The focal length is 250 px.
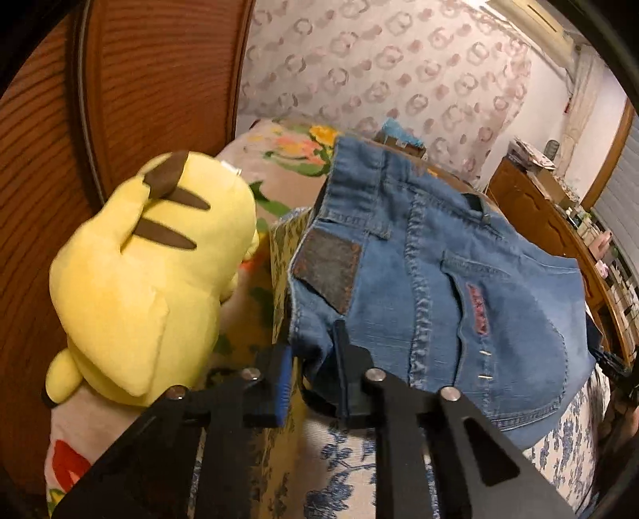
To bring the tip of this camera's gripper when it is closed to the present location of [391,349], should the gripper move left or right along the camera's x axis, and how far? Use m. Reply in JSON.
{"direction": "right", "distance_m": 0.042}

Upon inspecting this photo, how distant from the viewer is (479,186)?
177.4 centimetres

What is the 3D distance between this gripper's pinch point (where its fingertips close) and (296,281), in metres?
0.03

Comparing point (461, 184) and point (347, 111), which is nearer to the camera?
point (461, 184)

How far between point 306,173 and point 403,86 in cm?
138.7

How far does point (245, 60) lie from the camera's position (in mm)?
1276

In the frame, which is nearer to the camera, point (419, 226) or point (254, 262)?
point (419, 226)

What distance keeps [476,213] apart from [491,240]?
3.3 cm

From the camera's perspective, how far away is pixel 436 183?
19.7 cm

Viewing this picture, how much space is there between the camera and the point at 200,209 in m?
0.29

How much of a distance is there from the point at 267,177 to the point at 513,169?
2039 mm

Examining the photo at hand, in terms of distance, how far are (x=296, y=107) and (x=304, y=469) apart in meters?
1.97

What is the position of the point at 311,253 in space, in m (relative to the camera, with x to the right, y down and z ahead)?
(-0.001, -0.009, 0.153)

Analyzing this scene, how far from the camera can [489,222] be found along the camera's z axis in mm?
203

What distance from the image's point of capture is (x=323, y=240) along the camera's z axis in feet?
0.54

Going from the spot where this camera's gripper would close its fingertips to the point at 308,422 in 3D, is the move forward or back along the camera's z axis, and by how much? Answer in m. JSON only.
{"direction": "back", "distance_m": 0.023}

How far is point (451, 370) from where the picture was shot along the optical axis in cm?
12.0

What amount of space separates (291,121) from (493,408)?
4.071ft

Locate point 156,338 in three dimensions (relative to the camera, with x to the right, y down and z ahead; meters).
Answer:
(-0.150, 0.068, 0.197)

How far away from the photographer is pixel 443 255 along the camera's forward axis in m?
0.18

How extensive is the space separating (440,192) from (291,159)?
0.64m

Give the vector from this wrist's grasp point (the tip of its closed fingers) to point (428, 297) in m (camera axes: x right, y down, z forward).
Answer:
(0.076, -0.016, 0.019)

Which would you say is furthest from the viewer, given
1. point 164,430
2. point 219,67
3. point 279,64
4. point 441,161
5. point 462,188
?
point 441,161

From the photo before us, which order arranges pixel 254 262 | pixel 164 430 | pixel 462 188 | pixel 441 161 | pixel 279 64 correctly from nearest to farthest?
pixel 164 430, pixel 254 262, pixel 462 188, pixel 279 64, pixel 441 161

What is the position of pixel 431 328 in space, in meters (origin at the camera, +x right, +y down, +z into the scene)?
(0.071, 0.036, 0.132)

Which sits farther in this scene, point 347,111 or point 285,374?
point 347,111

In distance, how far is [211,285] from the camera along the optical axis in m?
0.32
